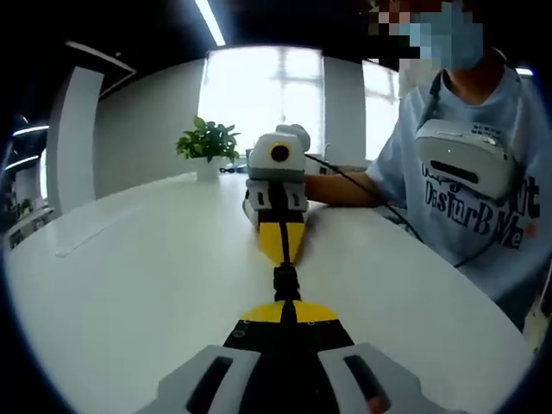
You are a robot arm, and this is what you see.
Point (233, 101) closer than point (260, 254)? Write 1 for yes and 0 for no.
0
Need to know if point (293, 62) is further from the camera than point (141, 214). Write 1 for yes and 0 for no.
1
Does point (347, 111) lie beyond 90 cm of the camera? Write 1 for yes and 0 for no.
1
